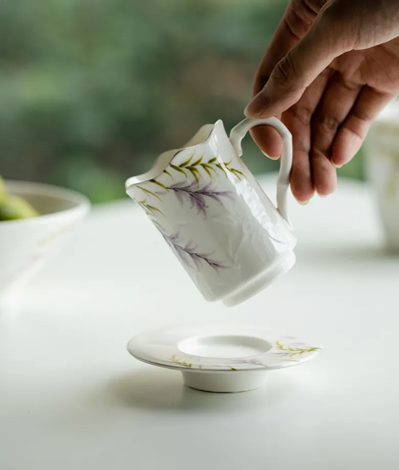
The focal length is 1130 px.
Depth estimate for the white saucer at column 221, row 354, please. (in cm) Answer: 65.4 cm.
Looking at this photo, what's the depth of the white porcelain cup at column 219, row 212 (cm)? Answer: 62.7 cm.
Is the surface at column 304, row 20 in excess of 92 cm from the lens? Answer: No.
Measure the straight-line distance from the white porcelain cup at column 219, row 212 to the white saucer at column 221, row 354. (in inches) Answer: 3.4 in.
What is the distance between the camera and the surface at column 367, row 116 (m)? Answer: 0.765 m.
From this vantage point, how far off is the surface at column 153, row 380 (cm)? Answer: 64.7 cm.
